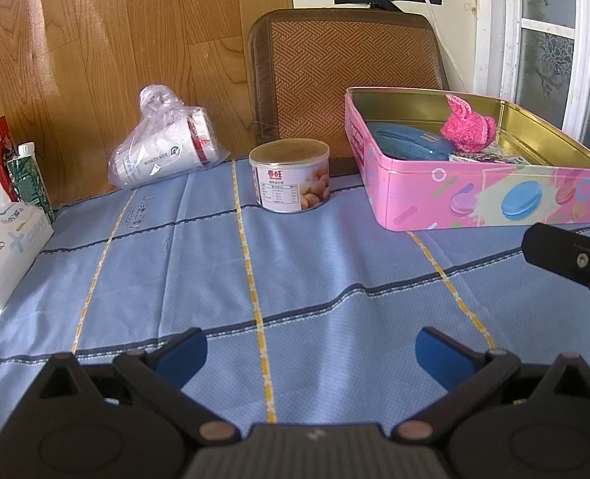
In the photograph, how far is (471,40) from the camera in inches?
21.48

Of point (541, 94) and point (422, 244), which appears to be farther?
point (541, 94)

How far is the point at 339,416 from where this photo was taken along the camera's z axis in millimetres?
163

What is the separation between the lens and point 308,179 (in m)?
0.32

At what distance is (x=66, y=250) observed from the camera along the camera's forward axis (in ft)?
1.07

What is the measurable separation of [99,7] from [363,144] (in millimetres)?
457

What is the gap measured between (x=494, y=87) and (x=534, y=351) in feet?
2.09

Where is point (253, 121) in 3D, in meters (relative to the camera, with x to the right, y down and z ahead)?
(-0.067, -0.189, 0.507)

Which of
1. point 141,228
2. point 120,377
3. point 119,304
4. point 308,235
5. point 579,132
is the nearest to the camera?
point 120,377

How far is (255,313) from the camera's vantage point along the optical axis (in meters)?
0.23

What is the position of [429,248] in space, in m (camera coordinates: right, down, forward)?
(0.114, 0.007, 0.269)

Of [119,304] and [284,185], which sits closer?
[119,304]

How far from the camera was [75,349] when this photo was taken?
0.690ft

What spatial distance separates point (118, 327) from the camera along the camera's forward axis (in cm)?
22.8

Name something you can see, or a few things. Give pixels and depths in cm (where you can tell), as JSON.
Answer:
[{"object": "round can", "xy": [289, 175], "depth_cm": 31.3}, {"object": "blue soft pouch", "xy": [411, 142], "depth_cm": 36.5}, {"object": "pink tin box", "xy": [486, 196], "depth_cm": 26.5}, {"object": "green carton", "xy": [32, 183]}, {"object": "blue checked tablecloth", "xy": [307, 267], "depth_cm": 26.5}]

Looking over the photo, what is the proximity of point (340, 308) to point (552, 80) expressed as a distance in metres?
0.61

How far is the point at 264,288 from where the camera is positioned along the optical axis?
0.821ft

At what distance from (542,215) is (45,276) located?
1.746 ft
